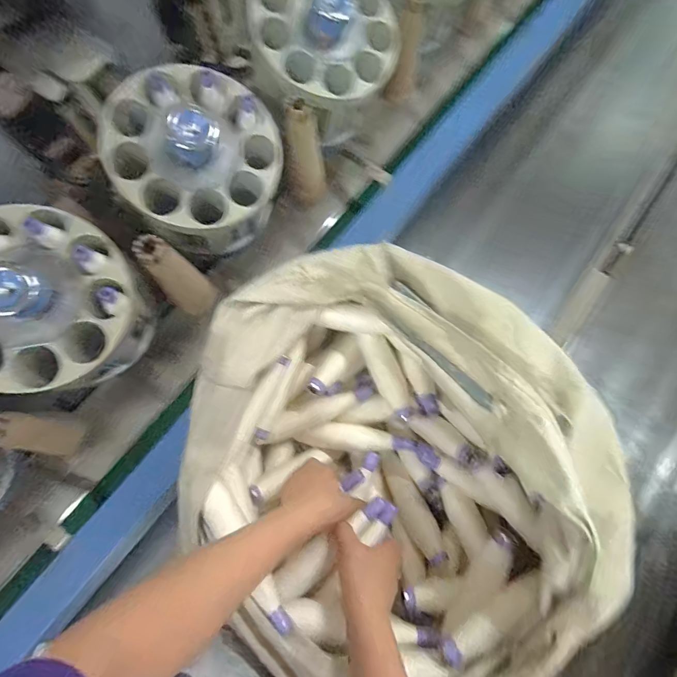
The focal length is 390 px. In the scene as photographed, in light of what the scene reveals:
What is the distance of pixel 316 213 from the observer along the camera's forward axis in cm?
130.8

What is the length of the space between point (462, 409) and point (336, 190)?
3.364 ft

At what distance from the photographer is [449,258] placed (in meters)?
1.467

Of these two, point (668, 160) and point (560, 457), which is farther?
point (668, 160)

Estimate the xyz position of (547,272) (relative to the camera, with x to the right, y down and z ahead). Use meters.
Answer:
(0.785, -0.250, 1.462)

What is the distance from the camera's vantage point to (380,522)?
489 millimetres

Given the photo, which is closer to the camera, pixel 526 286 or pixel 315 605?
pixel 315 605

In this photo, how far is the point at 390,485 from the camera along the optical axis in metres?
0.567

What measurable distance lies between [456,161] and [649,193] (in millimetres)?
819

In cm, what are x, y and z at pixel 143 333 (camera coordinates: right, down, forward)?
(-34.5, -1.0, 68.7)

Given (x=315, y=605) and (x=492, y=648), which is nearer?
(x=492, y=648)

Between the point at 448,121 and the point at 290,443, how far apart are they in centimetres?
120.8

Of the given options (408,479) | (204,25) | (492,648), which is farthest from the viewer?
(204,25)

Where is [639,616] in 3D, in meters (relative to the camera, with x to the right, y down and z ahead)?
(0.869, 0.802, 1.122)

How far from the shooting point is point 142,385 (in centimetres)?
108.7

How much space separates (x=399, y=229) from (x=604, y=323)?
84.4cm

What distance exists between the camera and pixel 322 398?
572 mm

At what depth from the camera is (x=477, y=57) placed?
5.031 feet

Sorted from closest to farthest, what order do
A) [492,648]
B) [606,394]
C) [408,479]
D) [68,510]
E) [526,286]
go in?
1. [492,648]
2. [408,479]
3. [68,510]
4. [606,394]
5. [526,286]

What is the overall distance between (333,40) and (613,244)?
128.9cm

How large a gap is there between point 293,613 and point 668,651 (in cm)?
123.4

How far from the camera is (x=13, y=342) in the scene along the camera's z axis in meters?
0.507

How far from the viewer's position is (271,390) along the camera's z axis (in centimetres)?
52.4
